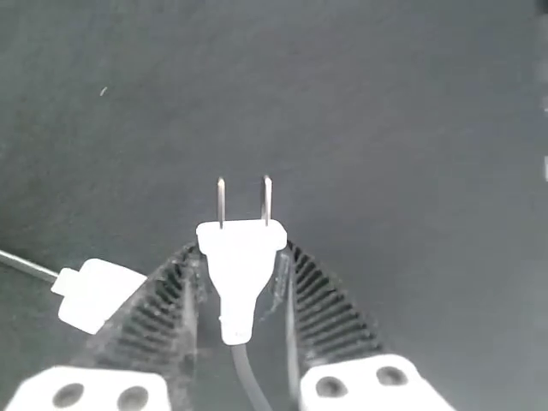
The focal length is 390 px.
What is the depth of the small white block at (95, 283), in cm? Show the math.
True size ≈ 3.8 cm
Endpoints: (61, 320), (114, 264)
Size in pixels = √((114 − 61)² + (320 − 264)²) = 77 px
Depth = focal length × true size / size in pixels = 390 × 3.8 / 77 = 19.2 cm
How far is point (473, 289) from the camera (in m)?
0.292
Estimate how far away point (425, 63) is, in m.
0.242
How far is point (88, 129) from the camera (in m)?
0.187
